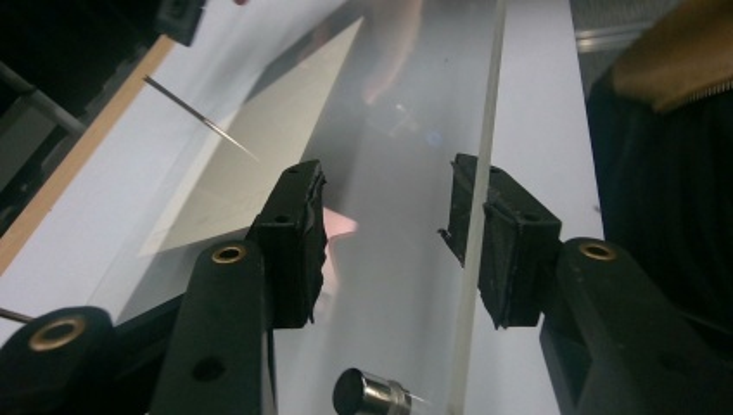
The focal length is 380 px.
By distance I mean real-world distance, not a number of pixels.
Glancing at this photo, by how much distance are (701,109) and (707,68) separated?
29 mm

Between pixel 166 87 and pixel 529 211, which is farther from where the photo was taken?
pixel 166 87

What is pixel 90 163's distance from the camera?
0.43 metres

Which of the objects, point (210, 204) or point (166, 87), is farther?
point (166, 87)

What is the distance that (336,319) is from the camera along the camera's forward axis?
22.2cm

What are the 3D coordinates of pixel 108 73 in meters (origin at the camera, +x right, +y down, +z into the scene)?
(-1.528, -0.794, 2.198)

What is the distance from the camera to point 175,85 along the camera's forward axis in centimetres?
46.8

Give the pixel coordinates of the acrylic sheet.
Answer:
(476,173)

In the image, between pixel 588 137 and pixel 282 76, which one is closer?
pixel 588 137

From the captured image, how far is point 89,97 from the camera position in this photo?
209.3 centimetres

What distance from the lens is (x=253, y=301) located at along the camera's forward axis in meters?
0.06

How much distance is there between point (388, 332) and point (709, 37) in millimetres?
305

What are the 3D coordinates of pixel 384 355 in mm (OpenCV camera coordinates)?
(10, 79, 201)

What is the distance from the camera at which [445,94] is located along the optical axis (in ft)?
0.98

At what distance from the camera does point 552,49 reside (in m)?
0.29

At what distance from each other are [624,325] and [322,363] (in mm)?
179

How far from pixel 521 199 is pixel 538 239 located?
1.2cm

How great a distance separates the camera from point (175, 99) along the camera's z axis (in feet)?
1.46
